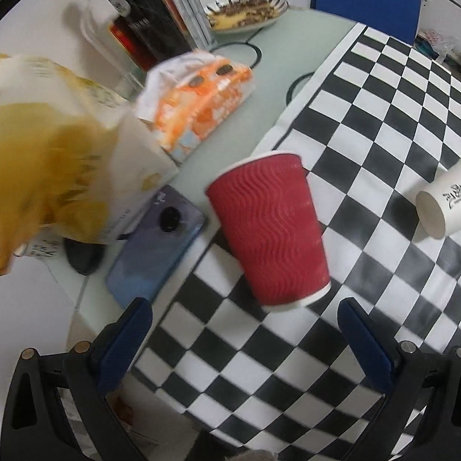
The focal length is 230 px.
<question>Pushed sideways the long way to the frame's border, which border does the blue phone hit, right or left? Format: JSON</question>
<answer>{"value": "right"}</answer>
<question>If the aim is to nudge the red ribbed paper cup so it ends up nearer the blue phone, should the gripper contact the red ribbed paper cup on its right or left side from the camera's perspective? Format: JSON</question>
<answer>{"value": "right"}</answer>
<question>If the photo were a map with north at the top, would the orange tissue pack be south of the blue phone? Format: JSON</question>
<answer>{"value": "no"}</answer>
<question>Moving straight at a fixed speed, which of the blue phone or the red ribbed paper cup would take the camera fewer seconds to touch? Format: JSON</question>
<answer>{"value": "the red ribbed paper cup"}</answer>
